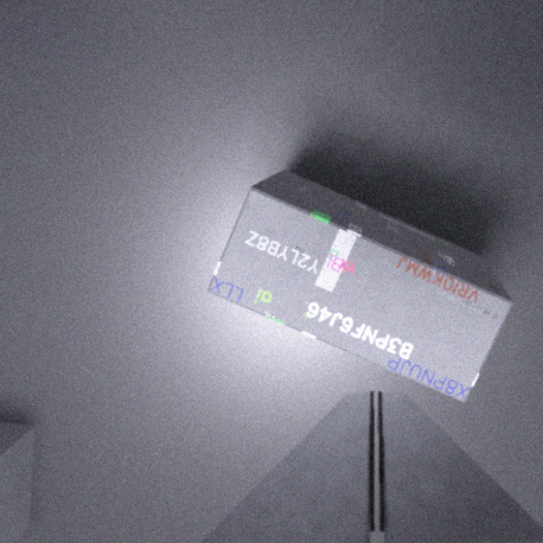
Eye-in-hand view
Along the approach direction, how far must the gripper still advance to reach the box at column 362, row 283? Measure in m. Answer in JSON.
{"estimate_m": 0.077}
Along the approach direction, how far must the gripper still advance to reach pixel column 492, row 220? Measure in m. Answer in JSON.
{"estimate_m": 0.151}
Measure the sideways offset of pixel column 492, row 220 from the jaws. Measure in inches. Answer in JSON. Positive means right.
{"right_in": 1.9}
